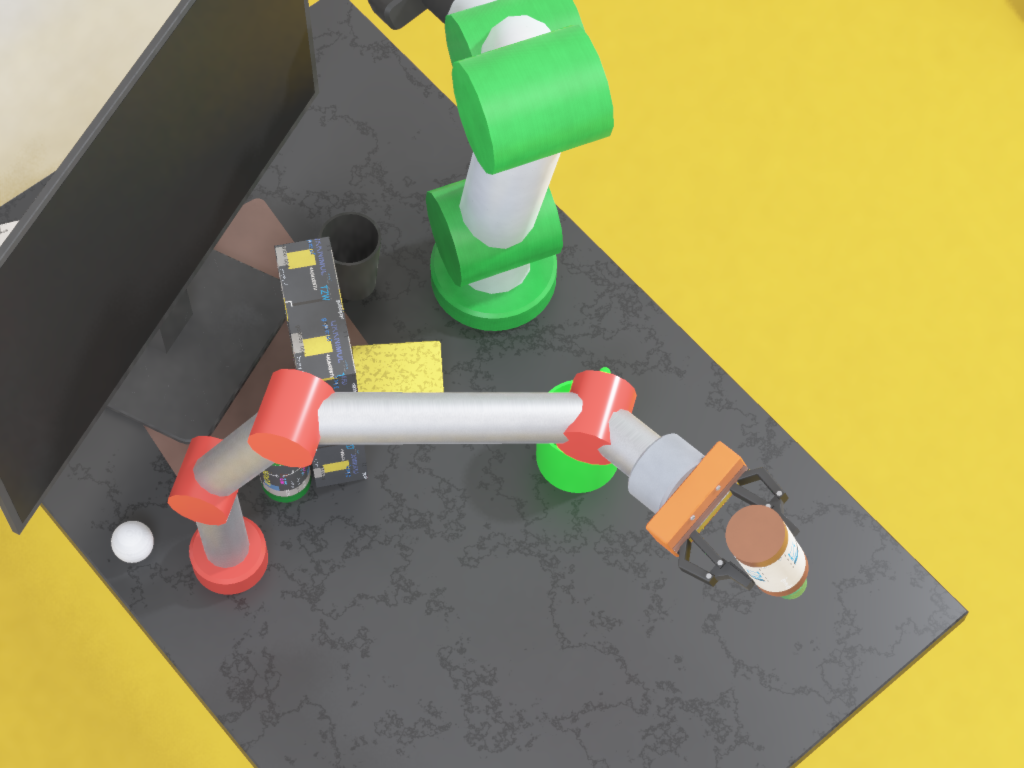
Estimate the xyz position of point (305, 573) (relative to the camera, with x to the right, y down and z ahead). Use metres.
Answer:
(-0.212, 0.195, 2.148)

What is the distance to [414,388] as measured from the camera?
222.1cm

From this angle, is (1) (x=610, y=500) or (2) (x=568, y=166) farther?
(2) (x=568, y=166)

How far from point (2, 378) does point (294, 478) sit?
1.200ft

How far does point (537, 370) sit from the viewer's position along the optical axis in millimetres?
2262

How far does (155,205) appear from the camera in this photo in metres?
2.04

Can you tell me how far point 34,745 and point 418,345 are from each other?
1110mm

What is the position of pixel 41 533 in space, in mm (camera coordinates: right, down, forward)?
(-711, 226, 3158)

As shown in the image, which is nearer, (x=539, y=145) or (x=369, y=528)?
(x=539, y=145)

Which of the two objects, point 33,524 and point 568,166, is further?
point 568,166

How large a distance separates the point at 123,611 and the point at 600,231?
3.228 feet

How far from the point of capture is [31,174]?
103.22 inches

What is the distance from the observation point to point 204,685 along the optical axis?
2.09 m

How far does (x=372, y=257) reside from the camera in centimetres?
222.2

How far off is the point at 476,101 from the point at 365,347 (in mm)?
480

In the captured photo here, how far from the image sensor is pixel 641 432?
6.055ft

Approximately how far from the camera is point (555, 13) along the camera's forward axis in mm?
2030
